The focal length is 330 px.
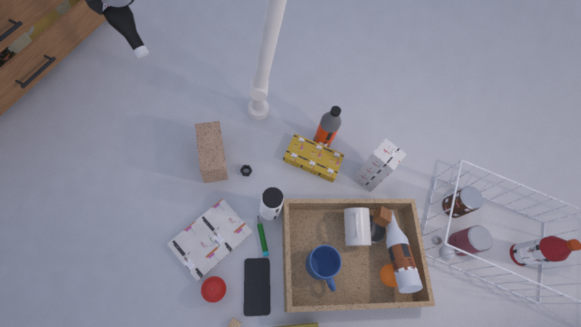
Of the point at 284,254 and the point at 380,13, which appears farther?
the point at 380,13

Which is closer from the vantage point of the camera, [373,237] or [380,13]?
[373,237]

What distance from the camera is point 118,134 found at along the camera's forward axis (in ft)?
3.439

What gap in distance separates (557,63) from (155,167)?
5.507ft

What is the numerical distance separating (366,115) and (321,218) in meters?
0.424

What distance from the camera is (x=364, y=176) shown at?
103.0 centimetres

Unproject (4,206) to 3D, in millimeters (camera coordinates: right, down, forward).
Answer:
(-805, 121, 923)

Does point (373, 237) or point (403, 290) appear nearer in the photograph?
point (403, 290)

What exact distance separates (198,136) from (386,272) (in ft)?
2.177

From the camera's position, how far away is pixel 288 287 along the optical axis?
85.6 cm

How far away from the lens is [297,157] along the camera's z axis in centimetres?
105.1

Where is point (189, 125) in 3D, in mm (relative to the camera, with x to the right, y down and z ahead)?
(-335, -126, 1091)

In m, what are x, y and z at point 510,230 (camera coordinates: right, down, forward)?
(0.722, 0.218, 1.078)

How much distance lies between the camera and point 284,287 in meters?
0.891

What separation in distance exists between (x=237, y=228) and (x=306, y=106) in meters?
0.498

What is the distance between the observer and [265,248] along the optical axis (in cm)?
94.6

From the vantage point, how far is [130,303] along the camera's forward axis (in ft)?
2.836

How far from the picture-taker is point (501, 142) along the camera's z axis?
47.78 inches

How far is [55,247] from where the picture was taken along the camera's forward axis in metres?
0.897

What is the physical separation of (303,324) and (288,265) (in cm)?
16.3

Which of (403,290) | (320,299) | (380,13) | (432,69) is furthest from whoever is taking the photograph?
(380,13)

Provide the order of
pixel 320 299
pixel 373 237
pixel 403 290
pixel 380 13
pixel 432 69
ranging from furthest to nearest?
pixel 380 13 → pixel 432 69 → pixel 373 237 → pixel 320 299 → pixel 403 290

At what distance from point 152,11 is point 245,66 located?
0.434 m
